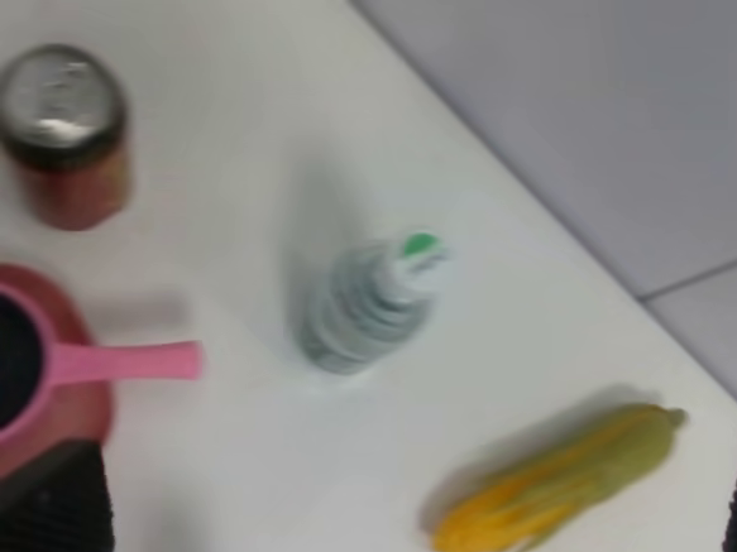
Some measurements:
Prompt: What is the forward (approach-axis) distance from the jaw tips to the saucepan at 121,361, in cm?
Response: 23.0

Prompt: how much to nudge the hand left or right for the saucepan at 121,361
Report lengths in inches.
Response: left: 5.1

